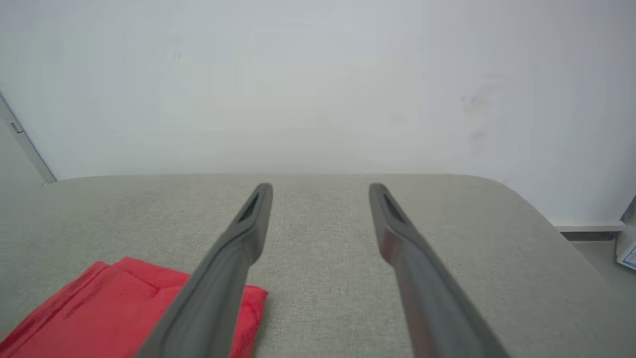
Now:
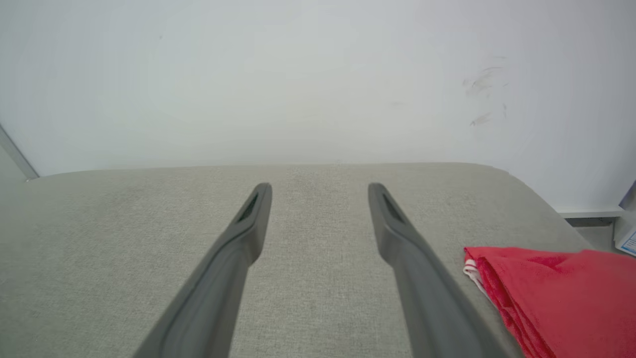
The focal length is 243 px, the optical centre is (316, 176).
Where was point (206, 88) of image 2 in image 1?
[220, 100]
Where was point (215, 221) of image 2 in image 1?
[226, 223]
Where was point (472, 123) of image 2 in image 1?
[471, 137]
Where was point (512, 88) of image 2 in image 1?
[509, 104]
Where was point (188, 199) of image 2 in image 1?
[201, 203]
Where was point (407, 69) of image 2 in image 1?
[409, 85]
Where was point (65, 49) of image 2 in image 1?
[90, 62]
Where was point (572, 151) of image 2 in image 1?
[571, 165]
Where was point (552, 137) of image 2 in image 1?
[551, 151]
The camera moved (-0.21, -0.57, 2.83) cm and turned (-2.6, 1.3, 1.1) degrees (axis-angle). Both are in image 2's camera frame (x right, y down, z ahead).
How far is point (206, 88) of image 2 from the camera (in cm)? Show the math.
Same point in image 1: (220, 100)
Lens distortion: small
Corrected for the turn = (220, 100) rotated by (2.6, -1.3, -1.1) degrees = (210, 89)
Shift in x = 210 - 206 = 4 px, too small to triangulate
Estimated depth ≈ 59.8 cm
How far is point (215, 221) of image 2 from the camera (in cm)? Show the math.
Same point in image 1: (226, 223)
Lens distortion: small
Corrected for the turn = (226, 223) rotated by (2.6, -1.3, -1.1) degrees = (221, 214)
Shift in y = 214 - 221 = -7 px, too small to triangulate
Estimated depth ≈ 34.9 cm
